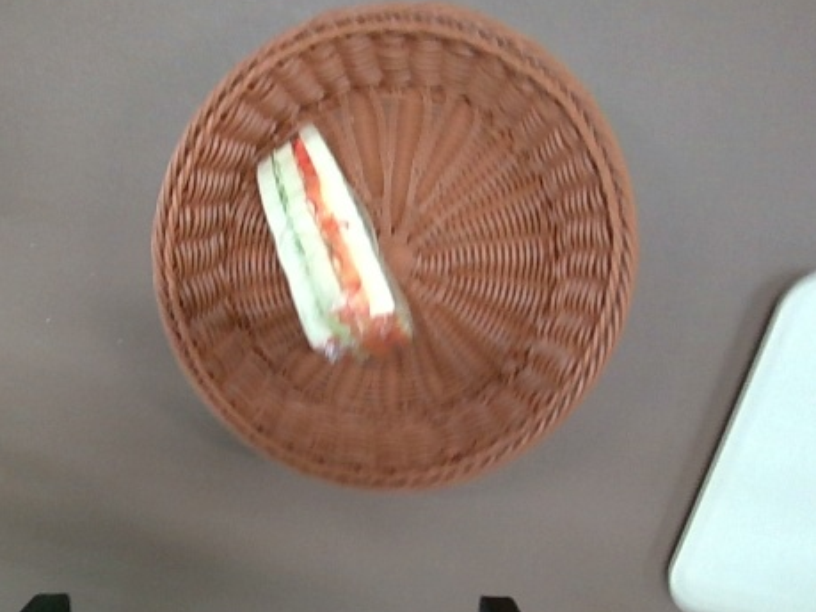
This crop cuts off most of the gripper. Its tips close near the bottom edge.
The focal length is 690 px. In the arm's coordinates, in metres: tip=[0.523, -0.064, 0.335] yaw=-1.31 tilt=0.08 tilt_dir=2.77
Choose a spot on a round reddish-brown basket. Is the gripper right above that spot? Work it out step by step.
Round reddish-brown basket: pixel (482, 162)
Where the gripper would land: (334, 349)
Gap right in the image ≈ 0.096 m
Gap up in the image ≈ 0.124 m
Image right, in the arm's axes = (cos(yaw), sin(yaw)) = (cos(-1.31), sin(-1.31)) = (0.258, -0.966)
Image up, in the arm's axes = (-sin(yaw), cos(yaw)) = (0.966, 0.258)
Move = gap right · image right + gap up · image up = 0.096 · (0.258, -0.966) + 0.124 · (0.966, 0.258) = (0.145, -0.061) m
New position = tip + move = (0.523, -0.064) + (0.145, -0.061) = (0.668, -0.125) m
Length of the move = √(0.145² + (-0.061)²) = 0.157 m
Lined up (within 0.02 m)? 0.157 ≥ 0.02, so no
